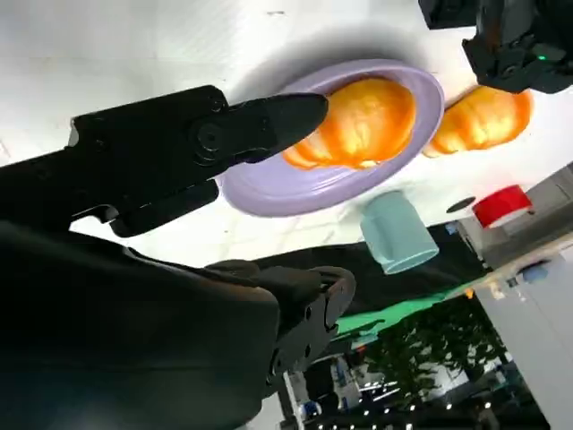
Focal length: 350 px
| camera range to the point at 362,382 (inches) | 196.7 |
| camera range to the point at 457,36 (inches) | 10.1 |
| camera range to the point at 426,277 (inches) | 40.8 |
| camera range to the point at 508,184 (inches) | 25.7 |
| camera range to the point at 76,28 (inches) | 6.7 |
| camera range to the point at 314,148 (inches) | 10.4 |
